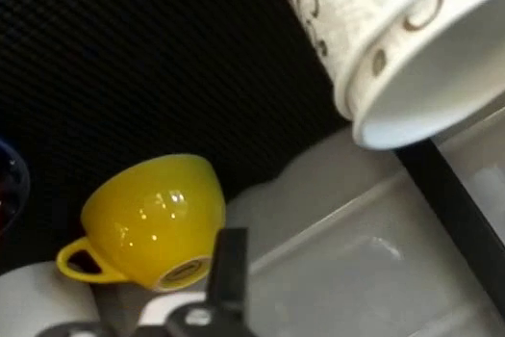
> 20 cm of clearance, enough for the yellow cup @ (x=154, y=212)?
yes
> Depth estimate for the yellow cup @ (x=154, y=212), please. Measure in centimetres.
44 cm from the camera.
